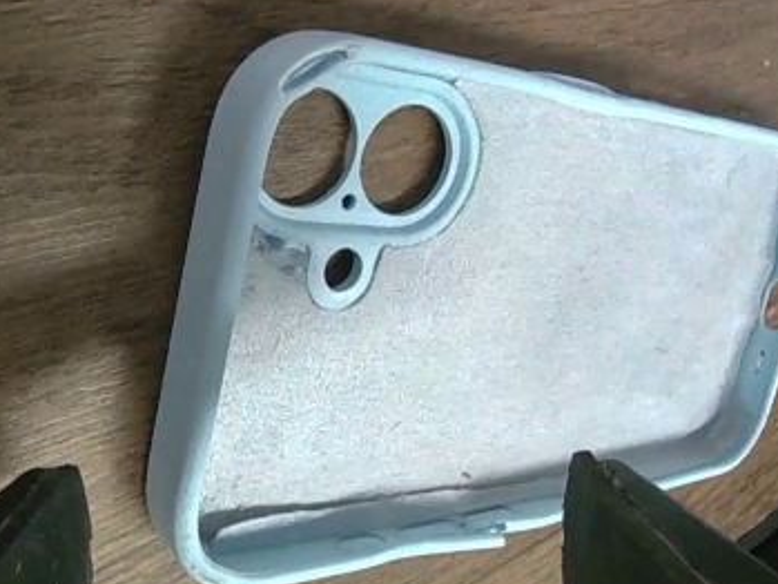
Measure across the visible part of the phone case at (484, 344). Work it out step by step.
Real size: about 7.6 cm
Edge pixels: (444, 552), (538, 75)
Size in the image = sqrt((538 - 444)^2 + (552 - 75)^2) = 486 px
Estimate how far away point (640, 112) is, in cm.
13.9
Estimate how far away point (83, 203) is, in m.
0.103
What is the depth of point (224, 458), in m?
0.120
